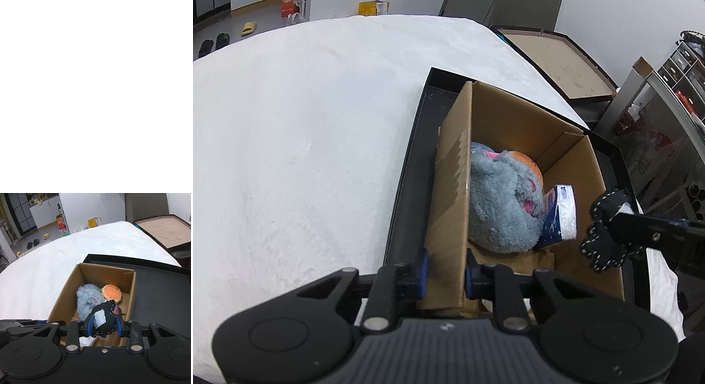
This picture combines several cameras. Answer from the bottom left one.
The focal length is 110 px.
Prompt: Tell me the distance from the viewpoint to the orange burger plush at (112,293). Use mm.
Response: Approx. 272 mm.

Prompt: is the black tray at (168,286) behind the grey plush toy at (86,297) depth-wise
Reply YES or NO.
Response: YES.

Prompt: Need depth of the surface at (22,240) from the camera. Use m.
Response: Approx. 2.153 m.

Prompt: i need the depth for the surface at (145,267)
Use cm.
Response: Approx. 34.6 cm.

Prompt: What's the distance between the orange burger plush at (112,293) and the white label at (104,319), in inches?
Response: Approx. 5.8 in.

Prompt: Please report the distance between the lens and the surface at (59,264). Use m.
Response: Approx. 0.462 m.

